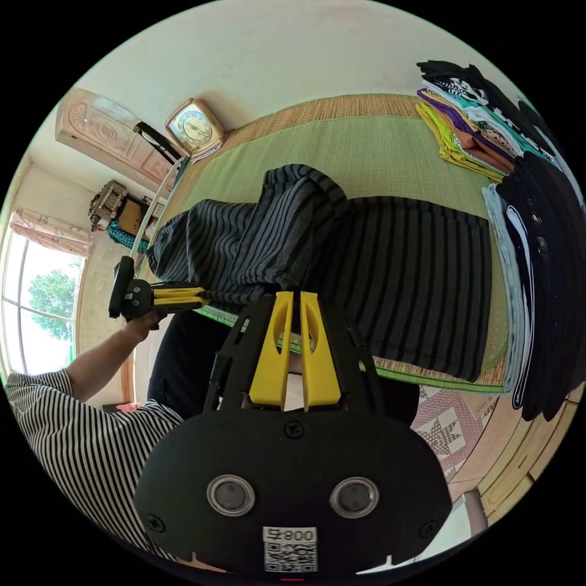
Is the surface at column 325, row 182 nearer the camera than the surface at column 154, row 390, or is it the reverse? The surface at column 325, row 182
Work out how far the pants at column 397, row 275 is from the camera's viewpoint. Approx. 10.2 inches
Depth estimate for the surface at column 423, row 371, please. Approx. 8.8 inches
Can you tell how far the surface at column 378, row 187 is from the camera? Approx. 12.4 inches
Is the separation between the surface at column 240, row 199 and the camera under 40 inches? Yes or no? Yes
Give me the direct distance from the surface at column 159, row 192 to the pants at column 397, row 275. Approx. 52.9 inches
